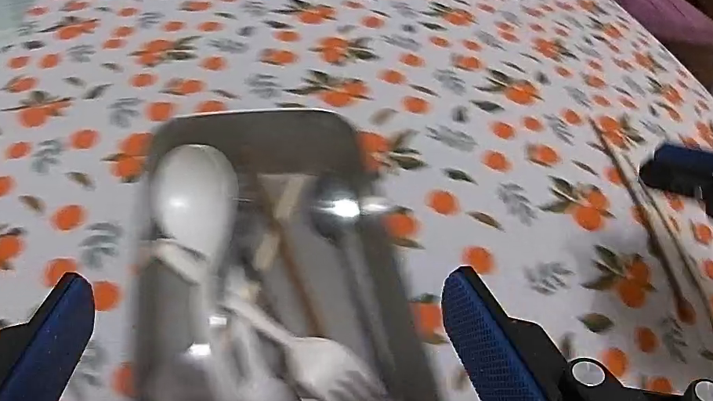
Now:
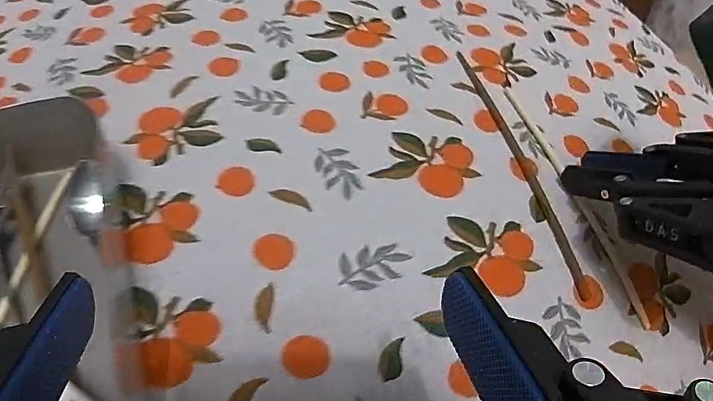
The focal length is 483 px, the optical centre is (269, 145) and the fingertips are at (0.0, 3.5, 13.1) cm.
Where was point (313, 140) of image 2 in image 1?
[495, 176]
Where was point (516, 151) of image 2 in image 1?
[636, 201]
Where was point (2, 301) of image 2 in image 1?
[254, 286]
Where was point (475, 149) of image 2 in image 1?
[609, 197]
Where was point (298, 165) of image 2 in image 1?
[487, 194]
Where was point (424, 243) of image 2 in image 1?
[580, 264]
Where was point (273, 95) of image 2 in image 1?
[459, 135]
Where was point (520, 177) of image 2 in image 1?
[640, 222]
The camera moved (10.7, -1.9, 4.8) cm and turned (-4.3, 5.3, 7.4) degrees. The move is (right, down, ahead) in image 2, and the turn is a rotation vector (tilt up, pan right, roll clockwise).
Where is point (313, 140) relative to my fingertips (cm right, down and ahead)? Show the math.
Match in image 1: (495, 176)
Lens distortion: too large to triangulate
Depth ≈ 28.7 cm
Right of the camera = (x - centre x) * depth / focal length = (313 - 269) * 28.7 / 483 = 2.6 cm
Down from the camera = (y - centre y) * depth / focal length = (140 - 145) * 28.7 / 483 = -0.3 cm
From the fingertips = (right, down, depth) - fingertips = (2.6, -0.3, 28.7) - (0.0, 3.5, 13.1) = (2.6, -3.8, 15.6) cm
Between the fingers? no
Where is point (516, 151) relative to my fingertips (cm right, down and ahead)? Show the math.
Match in image 1: (636, 201)
Lens distortion: too large to triangulate
Depth ≈ 27.9 cm
Right of the camera ≈ 15.8 cm
Down from the camera ≈ 0.4 cm
From the fingertips = (right, down, depth) - fingertips = (15.8, 0.4, 27.9) - (0.0, 3.5, 13.1) = (15.8, -3.1, 14.8) cm
Between the fingers? no
